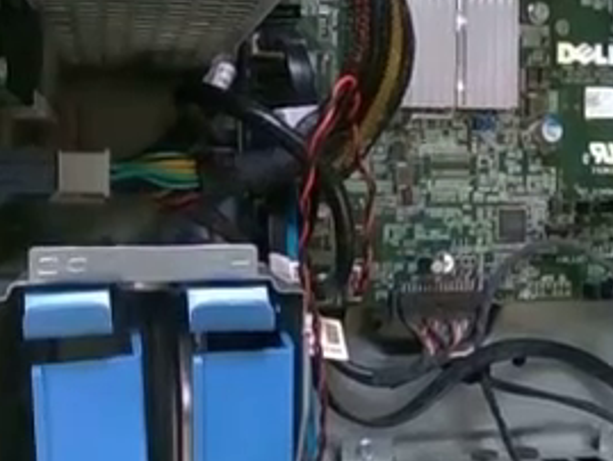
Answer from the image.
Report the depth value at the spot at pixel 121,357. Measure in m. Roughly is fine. 0.17 m.
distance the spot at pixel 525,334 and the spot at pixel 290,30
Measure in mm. 147 mm.
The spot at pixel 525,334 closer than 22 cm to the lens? Nope.
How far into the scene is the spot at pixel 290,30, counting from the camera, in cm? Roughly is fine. 30 cm.
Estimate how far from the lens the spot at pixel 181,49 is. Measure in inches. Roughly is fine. 10 in.
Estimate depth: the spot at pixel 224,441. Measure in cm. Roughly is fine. 18 cm.
